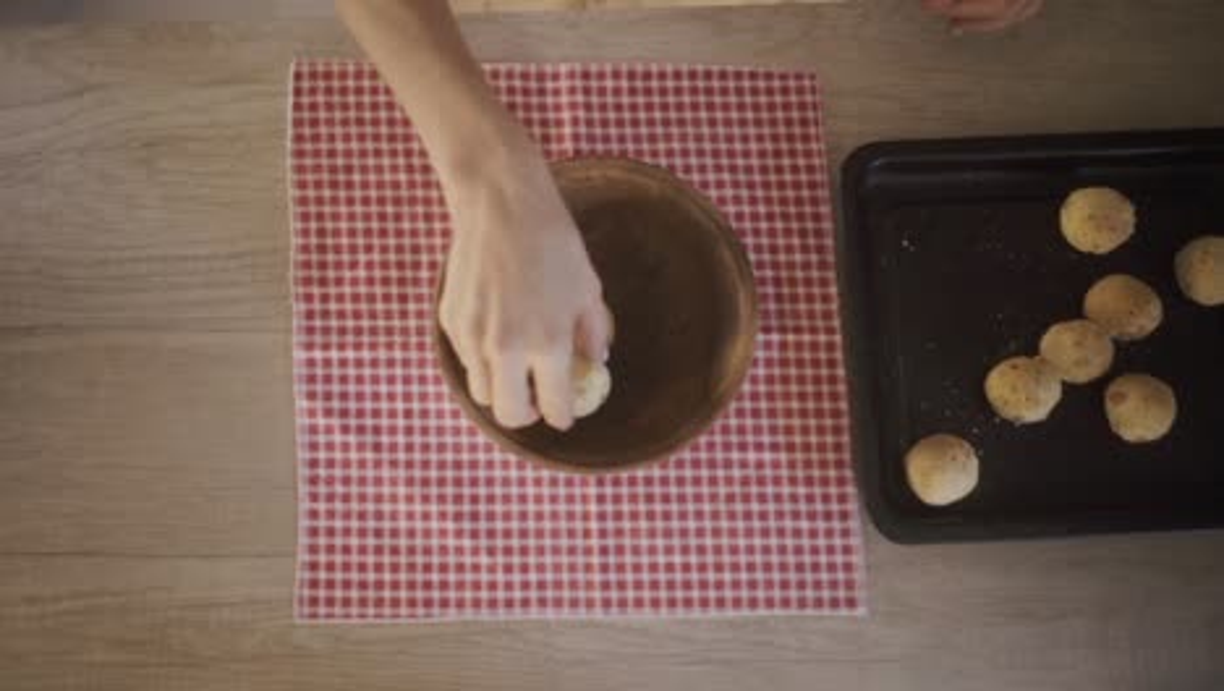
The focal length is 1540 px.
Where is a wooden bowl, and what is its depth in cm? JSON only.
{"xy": [652, 320], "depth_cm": 89.3}
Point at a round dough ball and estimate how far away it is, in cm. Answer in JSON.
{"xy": [1141, 407], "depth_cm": 90.8}
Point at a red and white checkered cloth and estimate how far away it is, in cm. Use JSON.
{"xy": [500, 506], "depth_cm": 92.6}
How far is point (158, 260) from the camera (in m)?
0.949
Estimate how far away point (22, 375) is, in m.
0.938
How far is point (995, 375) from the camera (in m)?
0.920
